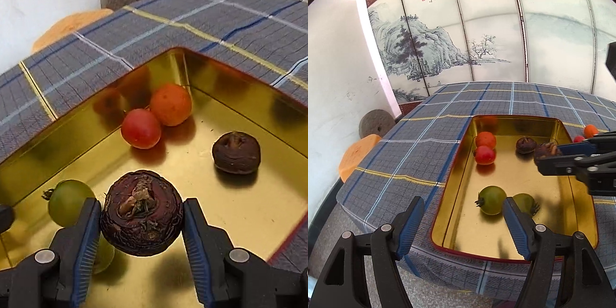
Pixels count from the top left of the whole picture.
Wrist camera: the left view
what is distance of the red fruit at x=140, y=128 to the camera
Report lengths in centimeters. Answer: 21.1 centimeters.
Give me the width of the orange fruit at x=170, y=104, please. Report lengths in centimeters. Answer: 3.6 centimeters.
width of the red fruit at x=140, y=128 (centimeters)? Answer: 3.4 centimeters.
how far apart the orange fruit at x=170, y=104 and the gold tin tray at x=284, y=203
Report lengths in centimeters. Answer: 11.8 centimeters.
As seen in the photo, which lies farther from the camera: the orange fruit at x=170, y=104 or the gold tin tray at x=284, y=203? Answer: The orange fruit.
